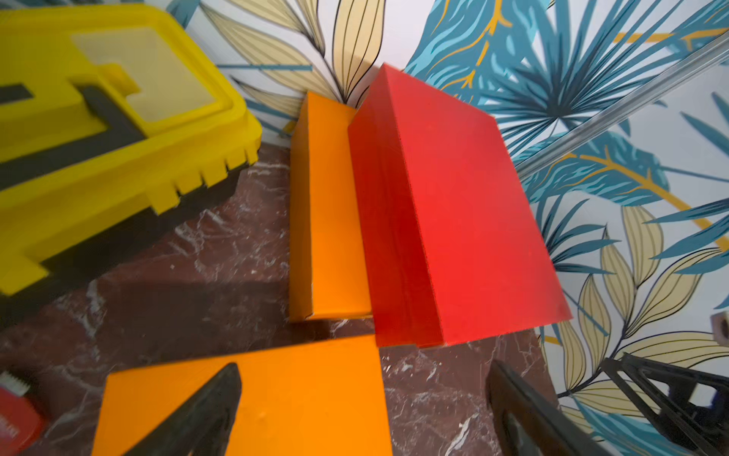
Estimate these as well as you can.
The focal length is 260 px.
how far do I still have to push forward to be even with the orange shoebox located at (327, 288)
[1] 18.5 centimeters [2] 34.4 centimeters
Answer: [1] 18.5 centimeters
With respect to the gripper, is the orange shoebox located at (327, 288) located on the left or on the right?
[1] right [2] left
Answer: [2] left
Does the red box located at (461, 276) lie on the left-hand or right-hand side of the gripper?
[1] left [2] right
Answer: [2] right
In order to align with the yellow plastic toolbox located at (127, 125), should the arm translate left or right?
[1] right [2] left
Answer: [2] left
Would the gripper still be short of the red box after advancing 30 centimeters in the direction it points?
[1] No [2] Yes
Answer: [1] No
